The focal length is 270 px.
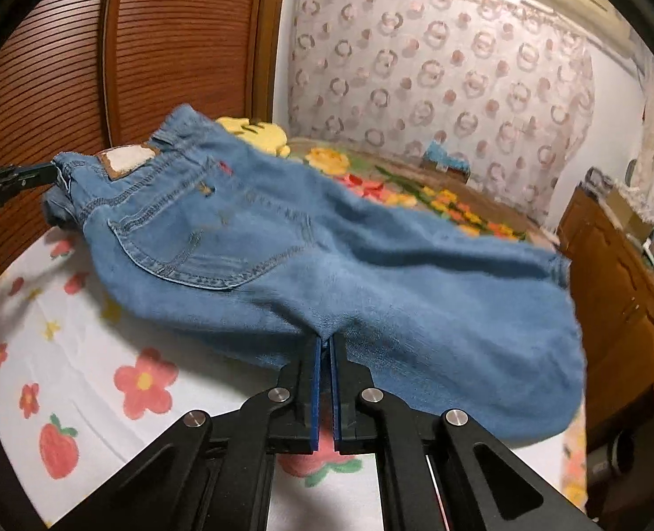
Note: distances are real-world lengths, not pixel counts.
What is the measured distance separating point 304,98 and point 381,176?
1.241 meters

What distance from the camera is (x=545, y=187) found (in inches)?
54.01

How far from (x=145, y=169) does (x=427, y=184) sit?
1117 millimetres

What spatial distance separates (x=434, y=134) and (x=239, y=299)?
6.140 ft

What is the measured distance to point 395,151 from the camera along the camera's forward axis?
1786 mm

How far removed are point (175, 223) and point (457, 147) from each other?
1.858 meters

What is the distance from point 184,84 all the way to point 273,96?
4.505 feet

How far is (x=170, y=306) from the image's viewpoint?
5.95 inches

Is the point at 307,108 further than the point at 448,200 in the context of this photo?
Yes

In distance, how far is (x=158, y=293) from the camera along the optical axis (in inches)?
6.20

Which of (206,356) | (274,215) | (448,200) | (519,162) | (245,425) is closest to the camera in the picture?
(245,425)

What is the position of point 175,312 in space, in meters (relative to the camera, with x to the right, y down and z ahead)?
(-0.092, 0.028, 0.148)

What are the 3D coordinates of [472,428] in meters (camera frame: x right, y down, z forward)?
(0.041, 0.045, 0.059)

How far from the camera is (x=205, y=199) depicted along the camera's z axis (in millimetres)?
244

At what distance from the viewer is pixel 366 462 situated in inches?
5.00

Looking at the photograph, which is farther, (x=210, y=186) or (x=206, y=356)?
(x=210, y=186)

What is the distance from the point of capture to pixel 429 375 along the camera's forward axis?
0.479 ft

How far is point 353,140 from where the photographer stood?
187.5 centimetres

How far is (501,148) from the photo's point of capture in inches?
55.98

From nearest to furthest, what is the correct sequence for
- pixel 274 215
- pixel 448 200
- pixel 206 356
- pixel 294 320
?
1. pixel 294 320
2. pixel 206 356
3. pixel 274 215
4. pixel 448 200

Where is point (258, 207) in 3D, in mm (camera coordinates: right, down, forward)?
(-64, -55, 251)

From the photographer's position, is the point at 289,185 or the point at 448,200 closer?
the point at 289,185

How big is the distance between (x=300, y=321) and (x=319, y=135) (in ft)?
6.911
